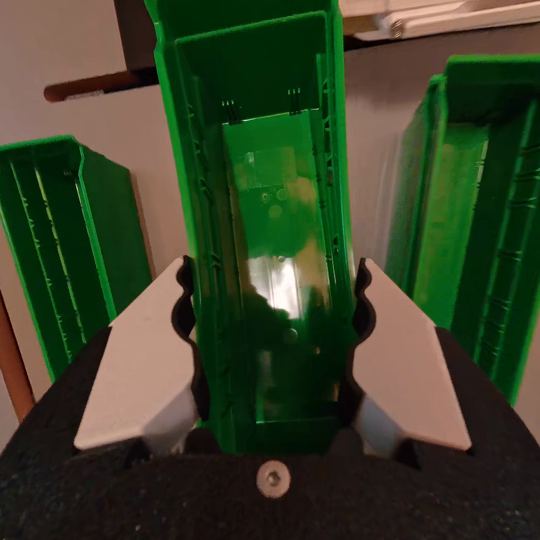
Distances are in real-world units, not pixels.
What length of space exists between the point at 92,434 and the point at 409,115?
1.325 ft

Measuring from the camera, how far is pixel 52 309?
0.344 m

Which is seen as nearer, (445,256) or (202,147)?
(202,147)

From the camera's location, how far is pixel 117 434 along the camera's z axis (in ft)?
0.194

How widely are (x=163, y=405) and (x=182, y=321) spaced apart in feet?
0.119

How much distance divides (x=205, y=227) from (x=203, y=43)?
0.375 ft

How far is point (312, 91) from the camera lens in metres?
0.221

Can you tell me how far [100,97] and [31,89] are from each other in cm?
9.4

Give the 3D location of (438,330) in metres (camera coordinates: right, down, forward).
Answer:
(0.053, 0.019, 0.086)

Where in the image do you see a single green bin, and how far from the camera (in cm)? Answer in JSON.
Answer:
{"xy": [61, 249], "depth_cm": 35.9}

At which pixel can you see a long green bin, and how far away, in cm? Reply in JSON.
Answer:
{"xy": [267, 170], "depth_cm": 24.1}

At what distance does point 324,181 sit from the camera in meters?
0.212

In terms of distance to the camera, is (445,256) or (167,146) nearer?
(445,256)

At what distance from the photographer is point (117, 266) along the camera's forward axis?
323 millimetres

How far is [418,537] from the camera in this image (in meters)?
0.040

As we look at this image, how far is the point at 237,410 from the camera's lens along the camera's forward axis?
190 millimetres

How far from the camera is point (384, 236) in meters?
0.358

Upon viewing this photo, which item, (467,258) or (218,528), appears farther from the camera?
(467,258)

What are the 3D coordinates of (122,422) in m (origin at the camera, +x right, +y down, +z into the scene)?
(-0.033, 0.034, 0.061)
